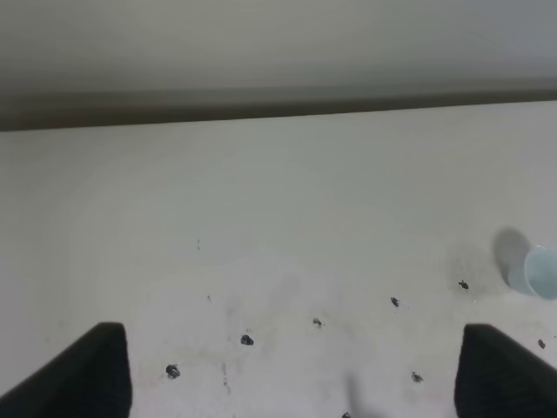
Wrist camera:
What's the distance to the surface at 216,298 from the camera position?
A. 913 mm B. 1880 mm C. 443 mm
C

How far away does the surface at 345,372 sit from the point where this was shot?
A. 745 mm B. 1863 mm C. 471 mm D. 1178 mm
C

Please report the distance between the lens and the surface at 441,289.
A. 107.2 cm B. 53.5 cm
B

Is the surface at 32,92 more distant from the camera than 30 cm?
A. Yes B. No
A

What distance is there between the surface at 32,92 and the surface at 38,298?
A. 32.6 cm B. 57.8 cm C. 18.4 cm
C

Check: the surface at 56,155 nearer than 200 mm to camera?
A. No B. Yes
A

